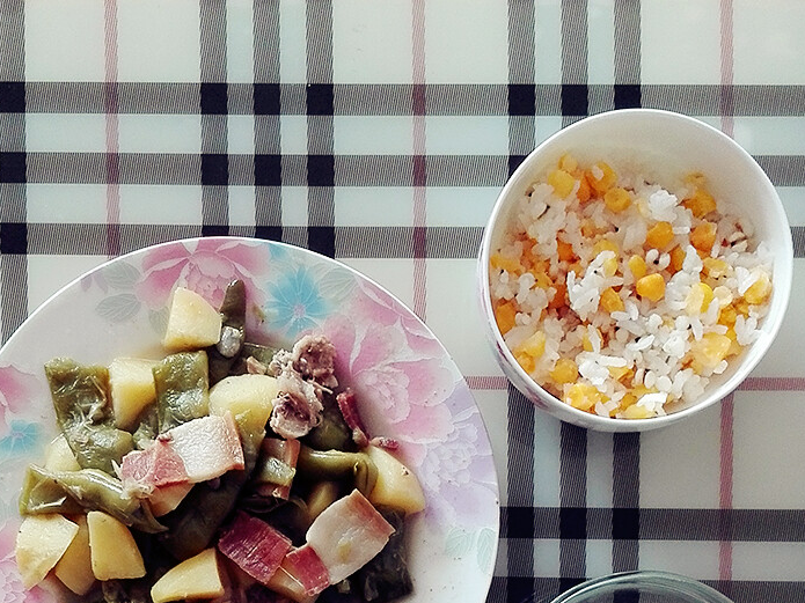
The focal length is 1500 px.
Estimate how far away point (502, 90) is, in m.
0.570
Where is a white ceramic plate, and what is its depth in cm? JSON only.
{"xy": [385, 404], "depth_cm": 52.0}
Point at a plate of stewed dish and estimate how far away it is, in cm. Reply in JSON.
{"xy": [221, 510], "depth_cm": 51.1}
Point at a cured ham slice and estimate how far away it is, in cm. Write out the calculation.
Position in the image: (184, 455)
Endpoints: (122, 479), (239, 435)
Span in pixels = √((239 - 122)² + (479 - 435)²) = 125 px
Actual span ≈ 4.1 cm
Depth = focal length · actual span / span in pixels = 1500 · 4.1 / 125 = 49.2 cm
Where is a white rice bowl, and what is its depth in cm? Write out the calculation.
Position in the image: (641, 328)
Endpoints: (548, 409), (724, 135)
Span in pixels = √((724 - 548)² + (409 - 135)²) = 326 px
Actual span ≈ 11.7 cm
Depth = focal length · actual span / span in pixels = 1500 · 11.7 / 326 = 53.8 cm
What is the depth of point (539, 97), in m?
0.570
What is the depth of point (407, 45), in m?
0.570
